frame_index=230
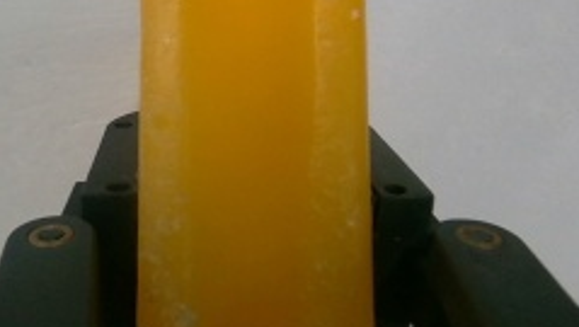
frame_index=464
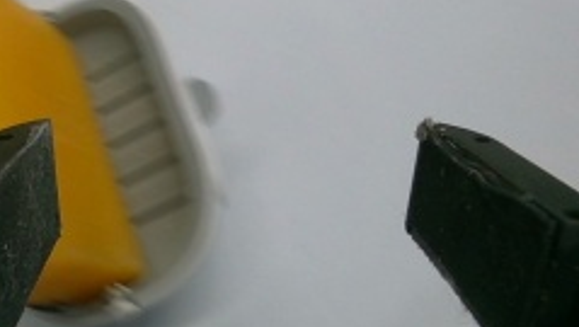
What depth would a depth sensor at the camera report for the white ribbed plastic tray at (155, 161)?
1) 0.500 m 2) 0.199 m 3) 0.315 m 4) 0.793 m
2
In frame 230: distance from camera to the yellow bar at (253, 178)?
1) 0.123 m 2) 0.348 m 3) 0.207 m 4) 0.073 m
4
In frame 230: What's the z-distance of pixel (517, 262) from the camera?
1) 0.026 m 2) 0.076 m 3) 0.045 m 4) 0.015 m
2
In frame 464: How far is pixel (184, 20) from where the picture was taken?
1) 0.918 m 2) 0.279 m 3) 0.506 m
2
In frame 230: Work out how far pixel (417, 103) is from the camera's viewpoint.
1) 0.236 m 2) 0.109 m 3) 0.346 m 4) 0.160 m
4
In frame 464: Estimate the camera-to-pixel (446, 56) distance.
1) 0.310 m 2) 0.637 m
1
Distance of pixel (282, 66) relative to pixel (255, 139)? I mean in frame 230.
0.011 m.
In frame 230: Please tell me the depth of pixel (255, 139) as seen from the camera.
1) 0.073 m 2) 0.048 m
1
